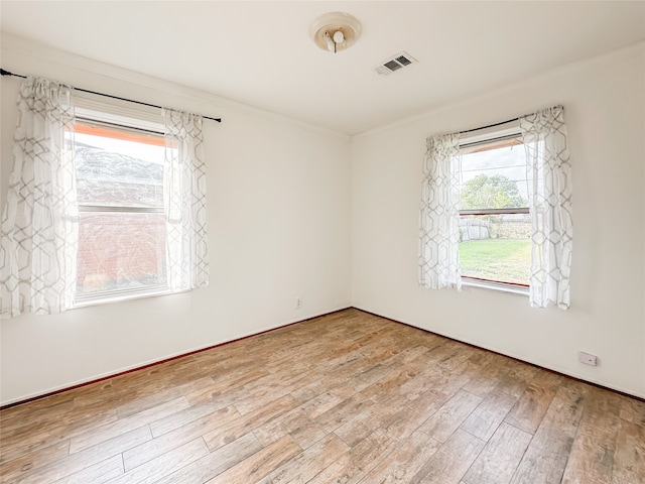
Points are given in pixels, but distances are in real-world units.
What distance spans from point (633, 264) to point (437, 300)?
1.56 metres

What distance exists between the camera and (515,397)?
2039 mm

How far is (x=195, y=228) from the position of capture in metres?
2.58

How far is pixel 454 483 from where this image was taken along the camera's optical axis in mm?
1363

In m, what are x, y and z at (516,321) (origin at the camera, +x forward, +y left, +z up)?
(2.57, -1.77, -0.72)

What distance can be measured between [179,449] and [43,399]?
4.15ft

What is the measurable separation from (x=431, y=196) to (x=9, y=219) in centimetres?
343

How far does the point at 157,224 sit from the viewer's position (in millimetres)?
2555

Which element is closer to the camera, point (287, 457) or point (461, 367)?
point (287, 457)

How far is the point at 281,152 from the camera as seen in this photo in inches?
130

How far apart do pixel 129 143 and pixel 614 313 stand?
13.3 ft

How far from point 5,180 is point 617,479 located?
12.9 feet

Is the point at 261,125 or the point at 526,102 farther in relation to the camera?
the point at 261,125

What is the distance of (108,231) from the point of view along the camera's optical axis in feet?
7.64

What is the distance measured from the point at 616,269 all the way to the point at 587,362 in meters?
0.76

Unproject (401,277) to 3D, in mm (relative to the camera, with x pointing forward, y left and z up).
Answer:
(3514, -986, -446)

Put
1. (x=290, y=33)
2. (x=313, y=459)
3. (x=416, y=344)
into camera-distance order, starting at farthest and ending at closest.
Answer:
(x=416, y=344)
(x=290, y=33)
(x=313, y=459)

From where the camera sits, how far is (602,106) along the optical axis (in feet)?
6.89

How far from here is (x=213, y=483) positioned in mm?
1366

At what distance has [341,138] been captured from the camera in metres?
3.92

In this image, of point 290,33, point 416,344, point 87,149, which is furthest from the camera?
point 416,344

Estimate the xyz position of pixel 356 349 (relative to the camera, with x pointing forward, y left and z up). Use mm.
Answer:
(2816, -337, -1073)

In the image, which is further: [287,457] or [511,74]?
[511,74]
